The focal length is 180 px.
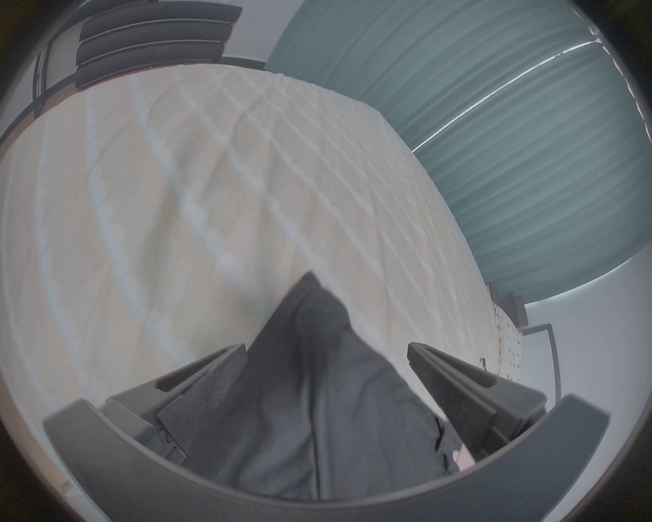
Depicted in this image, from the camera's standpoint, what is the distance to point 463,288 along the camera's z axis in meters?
0.517

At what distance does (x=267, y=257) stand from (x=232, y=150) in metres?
0.141

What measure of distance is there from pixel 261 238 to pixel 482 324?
0.929 m

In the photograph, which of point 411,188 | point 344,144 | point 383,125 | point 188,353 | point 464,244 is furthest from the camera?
point 464,244

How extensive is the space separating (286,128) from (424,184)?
650mm

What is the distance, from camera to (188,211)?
0.128 meters

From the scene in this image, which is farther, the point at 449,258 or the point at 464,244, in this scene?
the point at 464,244

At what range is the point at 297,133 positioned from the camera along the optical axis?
0.853 feet

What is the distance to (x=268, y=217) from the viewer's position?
6.87 inches

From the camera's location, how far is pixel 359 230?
25.6cm

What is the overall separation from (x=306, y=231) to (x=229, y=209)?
0.085m

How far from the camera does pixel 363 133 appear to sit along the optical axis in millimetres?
458

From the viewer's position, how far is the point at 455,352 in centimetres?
33.8

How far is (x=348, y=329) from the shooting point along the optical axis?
6.77 inches

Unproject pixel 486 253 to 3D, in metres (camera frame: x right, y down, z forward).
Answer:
(1.321, -0.056, 1.131)

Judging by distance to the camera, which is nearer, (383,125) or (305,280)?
(305,280)

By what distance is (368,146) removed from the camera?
0.428 m

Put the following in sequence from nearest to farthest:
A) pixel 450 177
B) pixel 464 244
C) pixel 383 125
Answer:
pixel 383 125 → pixel 464 244 → pixel 450 177

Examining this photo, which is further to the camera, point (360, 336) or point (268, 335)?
point (360, 336)

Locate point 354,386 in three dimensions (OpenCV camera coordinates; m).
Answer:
(0.029, 0.127, 0.153)

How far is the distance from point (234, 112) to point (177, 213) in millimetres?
195

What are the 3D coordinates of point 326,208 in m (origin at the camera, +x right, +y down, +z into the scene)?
(0.002, -0.070, 0.231)

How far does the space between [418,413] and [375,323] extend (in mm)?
174
